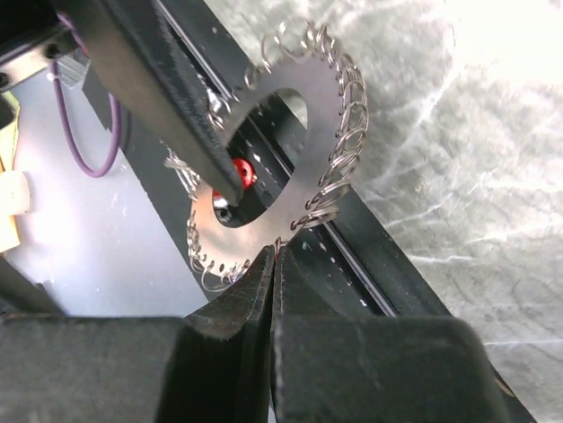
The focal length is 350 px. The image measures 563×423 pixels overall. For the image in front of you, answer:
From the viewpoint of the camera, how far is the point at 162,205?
31.0 centimetres

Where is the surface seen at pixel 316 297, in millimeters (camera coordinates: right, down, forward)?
(9, 22, 91)

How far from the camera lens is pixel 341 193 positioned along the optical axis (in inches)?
5.92

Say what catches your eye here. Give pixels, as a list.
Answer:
- keyring (329, 109)

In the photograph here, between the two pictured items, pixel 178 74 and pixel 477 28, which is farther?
pixel 477 28

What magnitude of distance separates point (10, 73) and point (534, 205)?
0.215m

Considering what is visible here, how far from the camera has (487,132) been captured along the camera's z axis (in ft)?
0.533

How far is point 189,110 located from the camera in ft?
0.343

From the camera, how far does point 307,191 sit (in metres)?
0.157

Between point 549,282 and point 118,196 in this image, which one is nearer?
point 549,282

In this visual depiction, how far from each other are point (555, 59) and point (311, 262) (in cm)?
15.8

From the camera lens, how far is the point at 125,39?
93 millimetres

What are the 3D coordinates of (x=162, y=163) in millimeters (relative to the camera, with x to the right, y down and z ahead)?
(-103, -42, 305)

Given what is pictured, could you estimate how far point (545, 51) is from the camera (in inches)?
5.78

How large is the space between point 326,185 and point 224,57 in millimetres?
162

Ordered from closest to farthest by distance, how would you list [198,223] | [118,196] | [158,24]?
[158,24]
[198,223]
[118,196]

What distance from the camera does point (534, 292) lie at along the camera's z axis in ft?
0.515

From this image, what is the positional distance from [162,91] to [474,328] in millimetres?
176
